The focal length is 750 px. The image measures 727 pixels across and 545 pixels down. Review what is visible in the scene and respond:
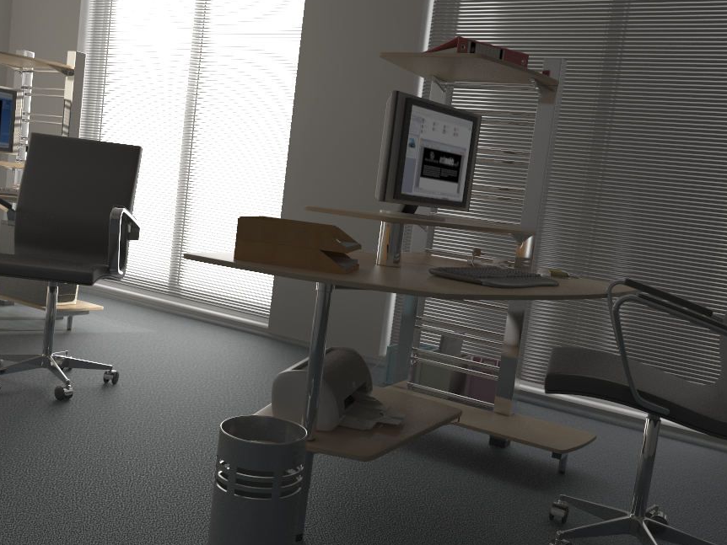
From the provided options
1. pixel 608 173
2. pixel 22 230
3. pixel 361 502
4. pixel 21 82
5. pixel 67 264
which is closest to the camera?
pixel 361 502

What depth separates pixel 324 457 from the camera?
2679 mm

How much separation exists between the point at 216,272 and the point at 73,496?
2.93 meters

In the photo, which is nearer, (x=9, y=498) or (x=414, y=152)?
(x=9, y=498)

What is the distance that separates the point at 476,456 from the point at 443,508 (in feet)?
1.90

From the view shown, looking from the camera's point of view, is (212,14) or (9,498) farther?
(212,14)

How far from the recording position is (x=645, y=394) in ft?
6.31

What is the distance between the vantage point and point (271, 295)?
4.90 m

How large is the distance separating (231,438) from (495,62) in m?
1.62

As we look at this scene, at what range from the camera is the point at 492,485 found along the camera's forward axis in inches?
103

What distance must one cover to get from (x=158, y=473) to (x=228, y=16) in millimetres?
3454

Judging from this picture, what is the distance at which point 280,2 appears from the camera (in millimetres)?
4806

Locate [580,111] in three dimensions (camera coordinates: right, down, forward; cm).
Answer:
(109, -81, 377)

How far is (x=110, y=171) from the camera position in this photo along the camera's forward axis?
332 centimetres

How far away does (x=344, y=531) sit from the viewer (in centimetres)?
211

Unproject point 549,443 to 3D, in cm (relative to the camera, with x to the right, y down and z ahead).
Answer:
(68, 62, 272)

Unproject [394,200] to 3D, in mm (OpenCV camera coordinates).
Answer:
(106, -248, 2588)

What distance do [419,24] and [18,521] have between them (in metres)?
3.21

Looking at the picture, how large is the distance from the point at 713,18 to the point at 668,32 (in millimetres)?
199

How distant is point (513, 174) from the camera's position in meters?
3.95

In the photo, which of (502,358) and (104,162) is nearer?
(502,358)

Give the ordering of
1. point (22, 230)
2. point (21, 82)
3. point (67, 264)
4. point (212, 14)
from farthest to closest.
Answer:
point (212, 14)
point (21, 82)
point (22, 230)
point (67, 264)

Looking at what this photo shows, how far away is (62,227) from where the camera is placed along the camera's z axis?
326 cm
